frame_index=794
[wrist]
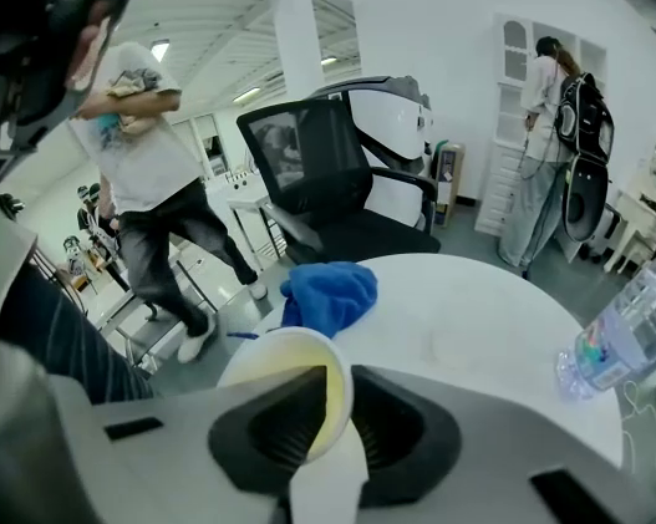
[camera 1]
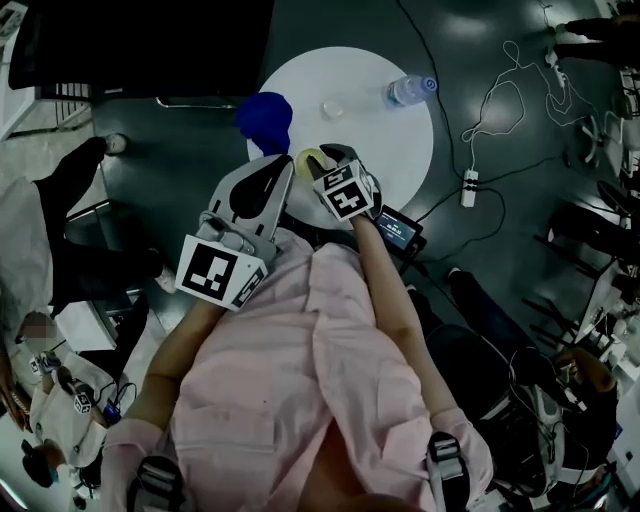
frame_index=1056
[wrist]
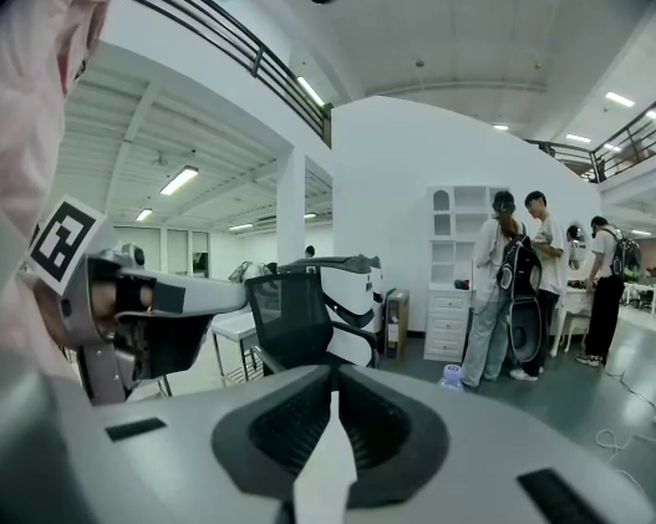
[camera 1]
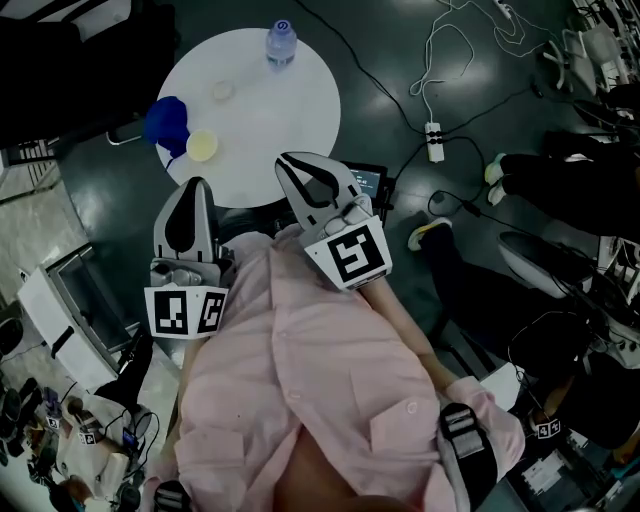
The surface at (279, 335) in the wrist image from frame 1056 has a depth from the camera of 929 millimetres.
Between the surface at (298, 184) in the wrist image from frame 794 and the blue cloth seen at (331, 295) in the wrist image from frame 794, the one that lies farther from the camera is the surface at (298, 184) in the wrist image from frame 794.
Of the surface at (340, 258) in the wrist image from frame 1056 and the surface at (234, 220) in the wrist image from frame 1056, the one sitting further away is the surface at (234, 220) in the wrist image from frame 1056.
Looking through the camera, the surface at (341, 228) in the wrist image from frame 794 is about 819 millimetres away.
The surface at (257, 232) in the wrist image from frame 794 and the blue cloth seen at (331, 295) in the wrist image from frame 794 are 2124 millimetres apart.
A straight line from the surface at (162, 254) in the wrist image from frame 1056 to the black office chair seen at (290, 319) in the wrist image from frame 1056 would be 5852 millimetres long.
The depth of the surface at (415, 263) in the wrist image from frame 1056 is 2170 millimetres.
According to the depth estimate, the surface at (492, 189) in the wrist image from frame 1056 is 1613 millimetres from the camera.
